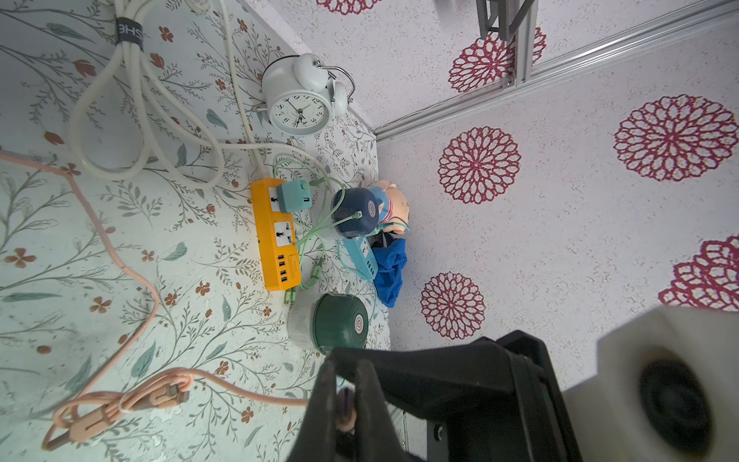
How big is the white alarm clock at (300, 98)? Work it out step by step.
Real size ≈ 12.2 cm
Endpoints: (284, 132), (320, 61)
Size in the image = sqrt((320 - 284)^2 + (132 - 61)^2) = 80 px
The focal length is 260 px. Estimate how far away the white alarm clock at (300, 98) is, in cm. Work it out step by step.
Depth = focal length * real size / size in the image = 260 * 12.2 / 80 = 39.6 cm
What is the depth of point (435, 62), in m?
0.61
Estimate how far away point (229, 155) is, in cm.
36.0
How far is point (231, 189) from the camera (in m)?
0.35
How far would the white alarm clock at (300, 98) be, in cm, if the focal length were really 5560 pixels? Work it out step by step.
Depth = focal length * real size / size in the image = 5560 * 12.2 / 80 = 847.9 cm
